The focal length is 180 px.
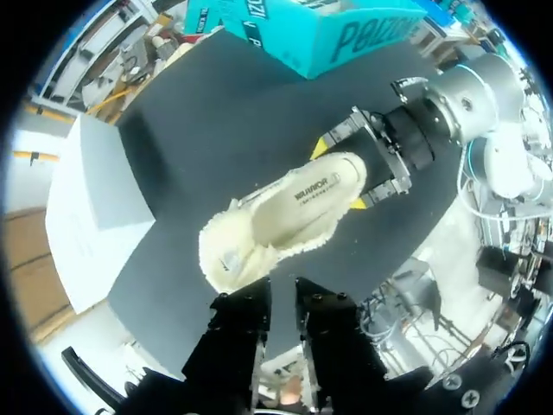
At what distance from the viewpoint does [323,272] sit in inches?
11.34

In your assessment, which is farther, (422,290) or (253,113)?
(422,290)

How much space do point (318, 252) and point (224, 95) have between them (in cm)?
32.2

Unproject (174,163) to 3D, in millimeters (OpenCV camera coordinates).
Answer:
(-194, -89, 280)

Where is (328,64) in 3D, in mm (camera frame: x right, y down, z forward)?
(85, -269, 241)

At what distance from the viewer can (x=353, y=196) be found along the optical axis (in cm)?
24.0

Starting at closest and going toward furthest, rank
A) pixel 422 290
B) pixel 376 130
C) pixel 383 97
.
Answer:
pixel 376 130, pixel 383 97, pixel 422 290

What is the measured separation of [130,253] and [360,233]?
46.2cm

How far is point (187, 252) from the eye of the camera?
11.36 inches

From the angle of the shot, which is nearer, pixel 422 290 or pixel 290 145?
pixel 290 145

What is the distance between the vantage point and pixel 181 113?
0.900 feet

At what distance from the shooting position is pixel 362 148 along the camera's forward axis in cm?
27.4

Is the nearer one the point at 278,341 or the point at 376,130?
the point at 376,130

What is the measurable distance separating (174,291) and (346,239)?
338 mm

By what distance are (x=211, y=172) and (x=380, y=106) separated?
0.334 metres

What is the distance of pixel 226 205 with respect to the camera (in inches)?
11.16

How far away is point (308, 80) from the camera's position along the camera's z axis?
0.268 meters

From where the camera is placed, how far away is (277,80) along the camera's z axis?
269 millimetres

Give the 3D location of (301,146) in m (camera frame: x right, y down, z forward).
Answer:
(0.031, -0.106, 0.276)

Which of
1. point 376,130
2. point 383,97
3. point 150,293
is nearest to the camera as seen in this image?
point 376,130

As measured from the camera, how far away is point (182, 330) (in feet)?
0.989

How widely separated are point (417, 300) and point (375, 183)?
3.009ft

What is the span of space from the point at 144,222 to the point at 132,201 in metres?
0.048
